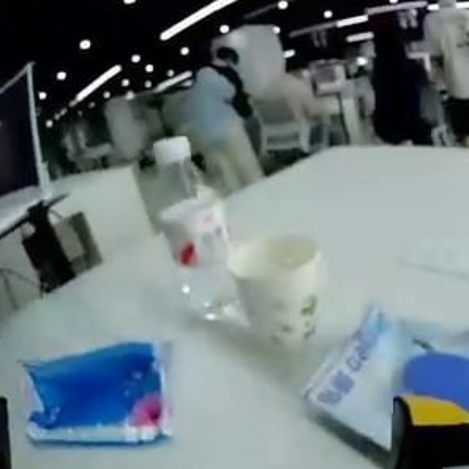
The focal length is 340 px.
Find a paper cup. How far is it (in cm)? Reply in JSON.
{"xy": [280, 285], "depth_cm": 21.9}
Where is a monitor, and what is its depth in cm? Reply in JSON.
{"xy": [3, 155], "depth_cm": 56.0}
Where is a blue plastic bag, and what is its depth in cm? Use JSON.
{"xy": [105, 395], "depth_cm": 24.4}
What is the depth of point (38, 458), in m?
0.21
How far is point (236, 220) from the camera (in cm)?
57.7
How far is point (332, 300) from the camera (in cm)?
30.0
